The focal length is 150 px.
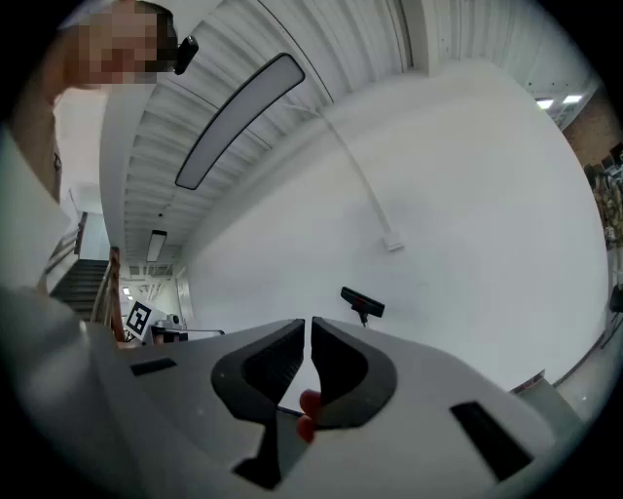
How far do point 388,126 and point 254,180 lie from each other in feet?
4.164

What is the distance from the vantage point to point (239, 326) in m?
1.353

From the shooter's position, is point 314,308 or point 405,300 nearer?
point 405,300

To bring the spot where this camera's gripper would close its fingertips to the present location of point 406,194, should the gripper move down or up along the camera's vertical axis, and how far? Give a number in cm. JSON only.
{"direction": "up", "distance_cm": 36.2}

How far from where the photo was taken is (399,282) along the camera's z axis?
2.382 ft

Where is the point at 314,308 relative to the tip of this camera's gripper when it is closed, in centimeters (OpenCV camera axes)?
(3.2, 35.7, 85.6)

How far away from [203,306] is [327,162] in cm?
239.3

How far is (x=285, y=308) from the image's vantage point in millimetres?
1078

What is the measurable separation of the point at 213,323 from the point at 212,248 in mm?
1015

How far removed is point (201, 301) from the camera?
184.8 cm

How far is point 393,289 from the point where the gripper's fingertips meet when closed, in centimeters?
80.4

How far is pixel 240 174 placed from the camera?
1.503 metres

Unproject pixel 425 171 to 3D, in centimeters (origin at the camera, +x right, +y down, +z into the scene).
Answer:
(66.4, -45.0, 66.4)

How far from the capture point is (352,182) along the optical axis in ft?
2.896

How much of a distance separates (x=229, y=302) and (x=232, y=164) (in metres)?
1.517

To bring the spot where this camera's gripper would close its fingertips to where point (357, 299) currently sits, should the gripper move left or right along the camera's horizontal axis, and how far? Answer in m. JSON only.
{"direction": "right", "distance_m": 0.260}

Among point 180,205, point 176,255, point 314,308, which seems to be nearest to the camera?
point 314,308

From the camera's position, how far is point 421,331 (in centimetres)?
63.6

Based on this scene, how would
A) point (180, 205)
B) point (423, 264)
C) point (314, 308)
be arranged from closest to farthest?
point (423, 264), point (314, 308), point (180, 205)

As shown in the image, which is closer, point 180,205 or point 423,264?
point 423,264

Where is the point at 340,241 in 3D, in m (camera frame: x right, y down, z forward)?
(0.182, -0.047, 0.907)

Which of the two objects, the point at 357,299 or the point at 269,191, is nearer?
the point at 357,299

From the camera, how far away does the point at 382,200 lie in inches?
31.15

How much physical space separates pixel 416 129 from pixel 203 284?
2.792m

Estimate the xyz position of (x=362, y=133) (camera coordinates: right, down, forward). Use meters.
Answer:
(0.365, -0.821, 0.853)

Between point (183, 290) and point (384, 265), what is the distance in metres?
3.410

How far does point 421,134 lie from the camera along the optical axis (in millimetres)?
662
